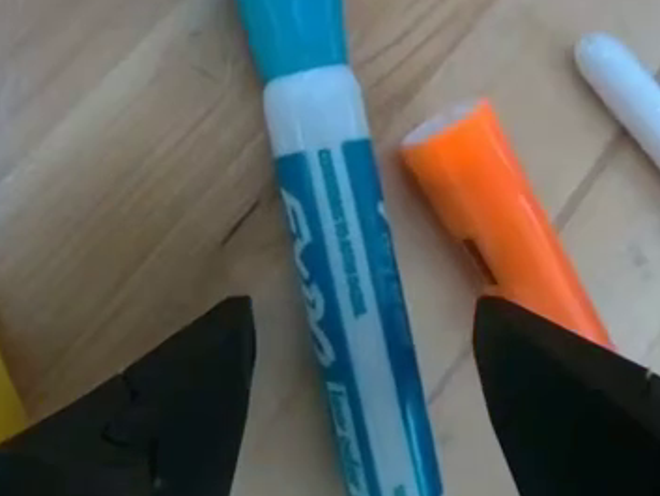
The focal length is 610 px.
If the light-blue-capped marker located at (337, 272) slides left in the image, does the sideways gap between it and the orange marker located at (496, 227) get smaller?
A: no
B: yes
A
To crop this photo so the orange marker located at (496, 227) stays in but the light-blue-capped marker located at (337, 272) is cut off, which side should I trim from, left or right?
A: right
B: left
B
